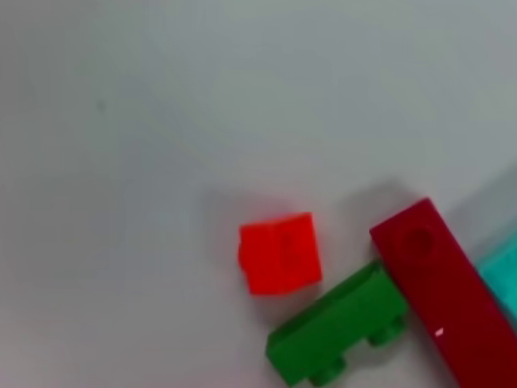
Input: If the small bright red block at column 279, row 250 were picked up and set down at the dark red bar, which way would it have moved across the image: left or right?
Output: Right.
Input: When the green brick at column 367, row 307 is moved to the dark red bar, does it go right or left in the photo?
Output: Right.
